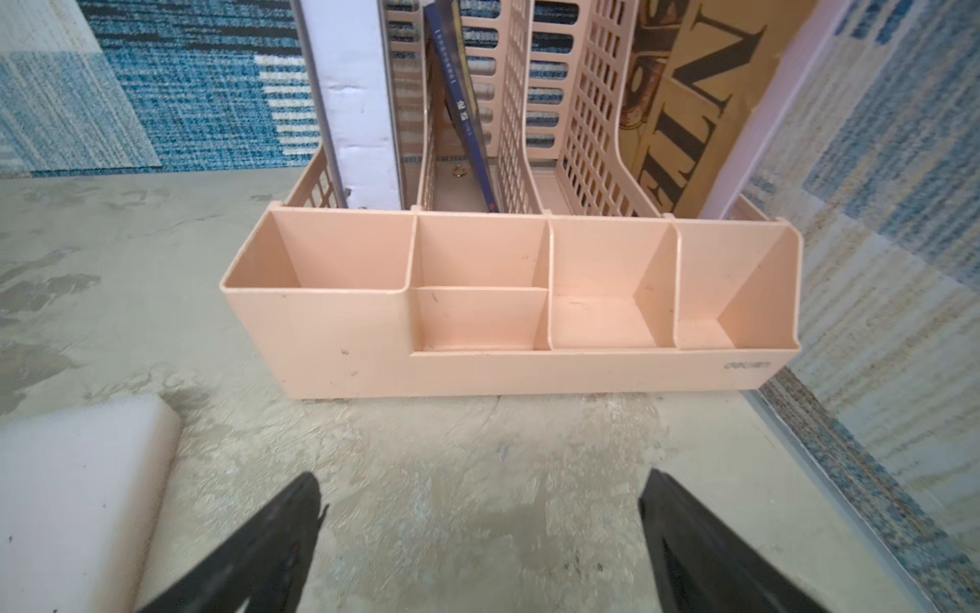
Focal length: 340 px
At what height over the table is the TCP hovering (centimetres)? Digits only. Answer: 10.3
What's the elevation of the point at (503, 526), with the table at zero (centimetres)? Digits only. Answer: 0.0
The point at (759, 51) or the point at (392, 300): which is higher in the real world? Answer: point at (759, 51)
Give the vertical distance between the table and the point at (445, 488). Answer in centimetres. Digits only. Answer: 0.0
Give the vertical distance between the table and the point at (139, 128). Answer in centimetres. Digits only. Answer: 3.1
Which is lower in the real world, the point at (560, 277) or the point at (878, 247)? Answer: point at (560, 277)
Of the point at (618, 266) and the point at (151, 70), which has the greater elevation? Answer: point at (151, 70)
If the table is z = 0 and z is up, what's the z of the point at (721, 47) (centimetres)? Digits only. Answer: 17.4
